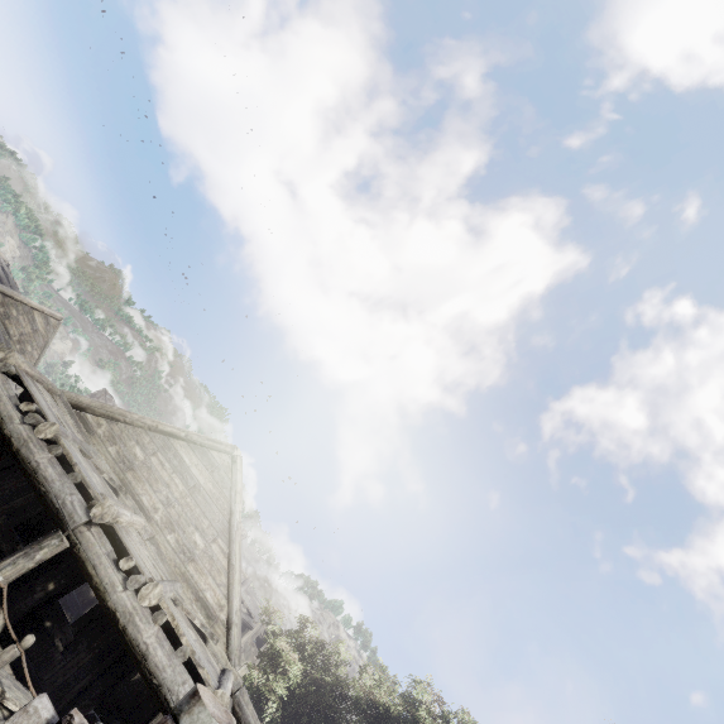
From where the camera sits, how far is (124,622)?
716 centimetres

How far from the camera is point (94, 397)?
38414mm

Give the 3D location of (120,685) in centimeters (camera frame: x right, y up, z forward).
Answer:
(-921, -1230, 1496)

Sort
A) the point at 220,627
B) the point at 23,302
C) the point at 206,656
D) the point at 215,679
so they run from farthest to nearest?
the point at 23,302 > the point at 220,627 > the point at 206,656 > the point at 215,679

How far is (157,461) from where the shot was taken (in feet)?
36.8

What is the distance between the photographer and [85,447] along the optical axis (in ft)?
32.0

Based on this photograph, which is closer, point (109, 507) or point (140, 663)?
point (140, 663)

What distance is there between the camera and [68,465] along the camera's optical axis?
30.1 ft

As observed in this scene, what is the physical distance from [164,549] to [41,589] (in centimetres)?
252

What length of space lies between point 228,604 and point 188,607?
0.91 metres

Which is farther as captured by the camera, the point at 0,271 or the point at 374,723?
the point at 0,271

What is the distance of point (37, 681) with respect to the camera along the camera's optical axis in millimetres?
7757

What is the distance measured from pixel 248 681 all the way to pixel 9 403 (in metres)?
16.9

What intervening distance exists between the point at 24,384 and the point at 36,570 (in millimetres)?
4086

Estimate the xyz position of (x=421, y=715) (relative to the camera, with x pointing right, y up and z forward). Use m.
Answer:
(2.30, -14.13, 16.04)

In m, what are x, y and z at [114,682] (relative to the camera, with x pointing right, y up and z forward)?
(-5.22, -6.73, 8.25)

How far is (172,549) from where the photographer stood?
10.1 m

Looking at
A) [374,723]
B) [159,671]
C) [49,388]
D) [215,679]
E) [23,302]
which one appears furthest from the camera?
[23,302]

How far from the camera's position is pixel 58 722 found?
489cm

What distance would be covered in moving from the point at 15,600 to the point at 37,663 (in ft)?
4.40

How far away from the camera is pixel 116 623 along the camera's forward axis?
7.17 meters

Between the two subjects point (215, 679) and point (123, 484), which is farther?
point (123, 484)

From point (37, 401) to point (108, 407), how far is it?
2.68 meters
